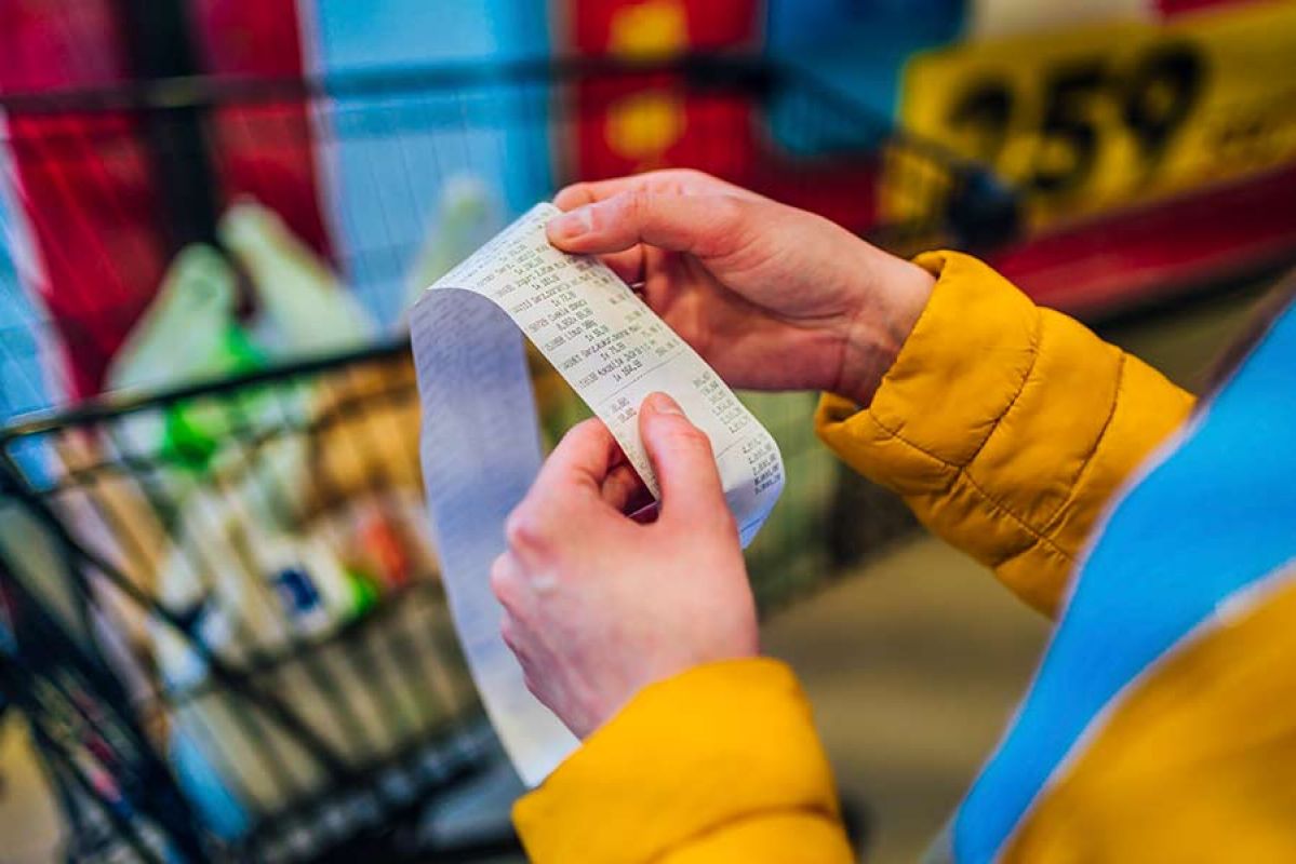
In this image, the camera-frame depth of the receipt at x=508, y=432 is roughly 23.3 inches.
